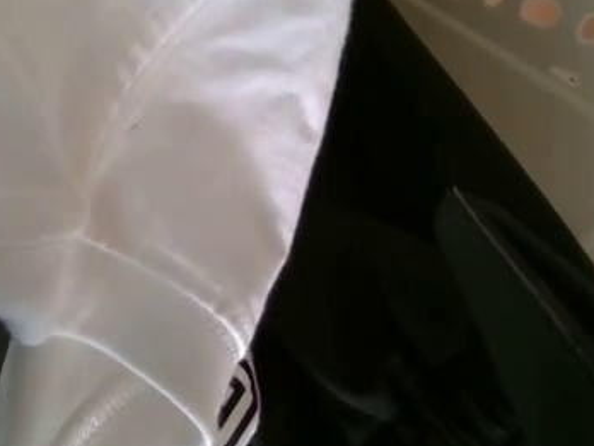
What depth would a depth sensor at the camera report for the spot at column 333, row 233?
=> 0.255 metres
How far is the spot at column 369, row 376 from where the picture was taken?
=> 0.229 metres
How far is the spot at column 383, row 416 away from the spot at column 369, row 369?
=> 0.018 metres
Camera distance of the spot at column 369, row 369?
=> 0.230 metres
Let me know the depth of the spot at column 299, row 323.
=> 0.236 metres
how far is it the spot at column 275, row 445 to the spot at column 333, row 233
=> 0.093 metres
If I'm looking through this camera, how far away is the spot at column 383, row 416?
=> 0.225 metres
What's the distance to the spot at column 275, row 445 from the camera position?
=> 0.226 metres
